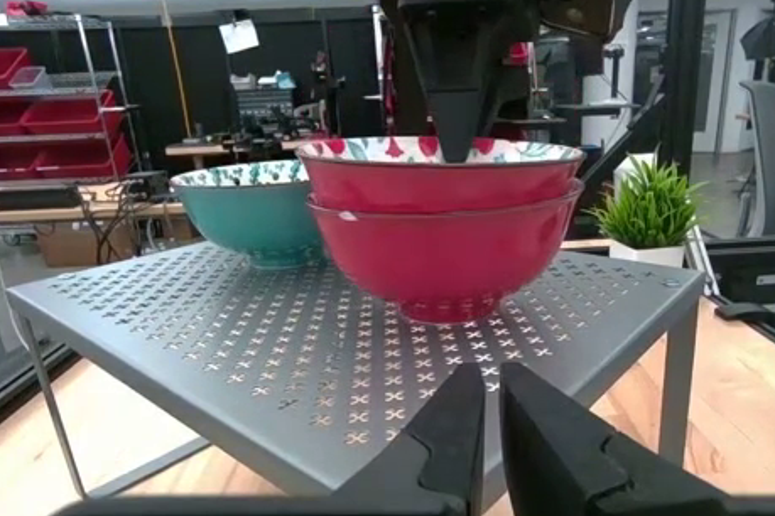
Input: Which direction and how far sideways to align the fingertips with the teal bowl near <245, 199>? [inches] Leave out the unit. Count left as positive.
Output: 4.5
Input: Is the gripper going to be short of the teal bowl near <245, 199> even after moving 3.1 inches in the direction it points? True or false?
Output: True
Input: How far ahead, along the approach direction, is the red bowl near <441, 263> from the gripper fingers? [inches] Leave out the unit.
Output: 3.5
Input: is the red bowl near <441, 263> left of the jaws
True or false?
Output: True
